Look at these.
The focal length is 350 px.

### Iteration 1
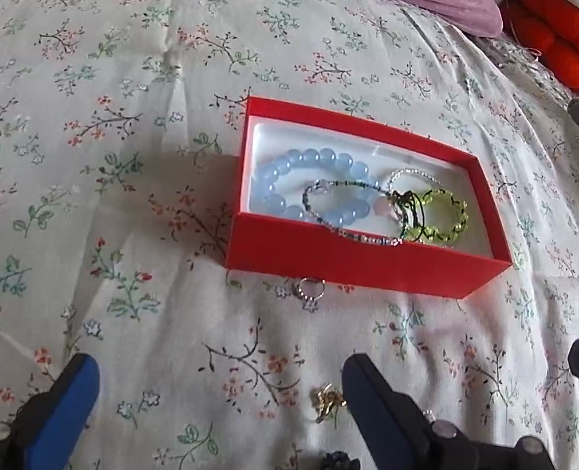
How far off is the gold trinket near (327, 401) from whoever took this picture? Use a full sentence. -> The gold trinket near (327, 401) appears at a camera distance of 7.0 inches.
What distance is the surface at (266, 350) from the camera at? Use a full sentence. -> The estimated depth of the surface at (266, 350) from the camera is 7.3 inches.
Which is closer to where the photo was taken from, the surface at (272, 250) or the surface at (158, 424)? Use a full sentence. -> Between the surface at (272, 250) and the surface at (158, 424), the one more in the foreground is the surface at (158, 424).

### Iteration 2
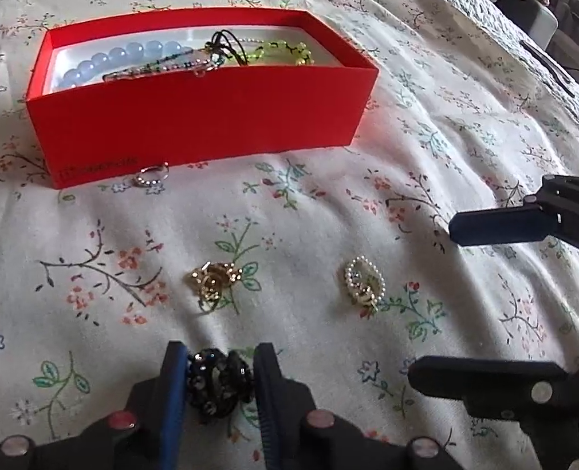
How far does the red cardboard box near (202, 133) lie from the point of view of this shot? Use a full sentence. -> Measured from the camera, the red cardboard box near (202, 133) is 6.6 inches away.
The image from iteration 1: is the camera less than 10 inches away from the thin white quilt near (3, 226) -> Yes
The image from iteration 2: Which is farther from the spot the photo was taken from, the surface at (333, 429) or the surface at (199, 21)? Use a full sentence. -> Of the surface at (333, 429) and the surface at (199, 21), the more remote from the camera is the surface at (199, 21).
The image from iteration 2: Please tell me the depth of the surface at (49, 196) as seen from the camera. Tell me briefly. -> The surface at (49, 196) sits 5.7 inches from the camera.
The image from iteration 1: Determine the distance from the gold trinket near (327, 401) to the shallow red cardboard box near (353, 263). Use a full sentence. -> The real-world distance between the gold trinket near (327, 401) and the shallow red cardboard box near (353, 263) is approximately 3.1 inches.
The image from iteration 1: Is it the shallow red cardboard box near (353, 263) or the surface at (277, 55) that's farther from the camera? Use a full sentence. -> Between the shallow red cardboard box near (353, 263) and the surface at (277, 55), the one lying at greater depth is the surface at (277, 55).
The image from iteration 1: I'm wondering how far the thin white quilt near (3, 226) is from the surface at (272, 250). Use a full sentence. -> The segment joining the surface at (272, 250) and the thin white quilt near (3, 226) has a length of 6.8 inches.
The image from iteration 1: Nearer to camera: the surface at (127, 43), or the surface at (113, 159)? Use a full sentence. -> Out of the surface at (127, 43) and the surface at (113, 159), closest to the camera is the surface at (113, 159).
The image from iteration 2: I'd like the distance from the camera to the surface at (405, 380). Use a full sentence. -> The camera is separated from the surface at (405, 380) by 5.2 inches.
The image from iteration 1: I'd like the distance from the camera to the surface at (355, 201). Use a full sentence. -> Measured from the camera, the surface at (355, 201) is 8.1 inches away.
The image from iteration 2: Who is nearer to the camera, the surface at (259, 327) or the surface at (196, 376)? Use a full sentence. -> Of the surface at (259, 327) and the surface at (196, 376), nearest the camera position is the surface at (196, 376).
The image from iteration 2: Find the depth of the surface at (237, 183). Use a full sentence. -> From where the picture was taken, the surface at (237, 183) is about 6.9 inches away.
